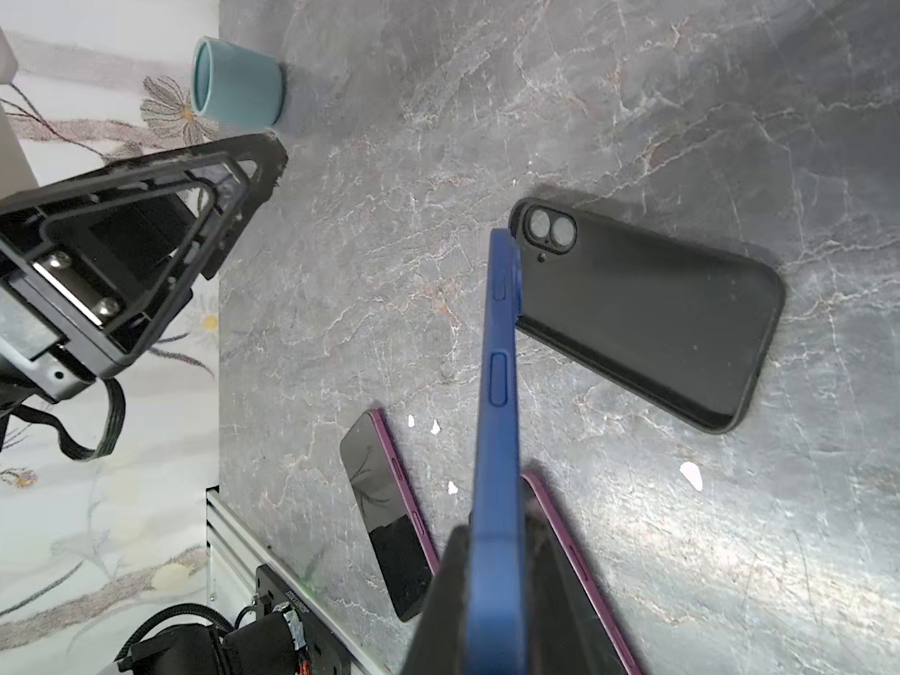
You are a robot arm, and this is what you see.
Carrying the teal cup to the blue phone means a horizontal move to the right in the frame.
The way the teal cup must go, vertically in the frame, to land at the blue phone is down.
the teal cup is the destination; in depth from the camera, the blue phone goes farther
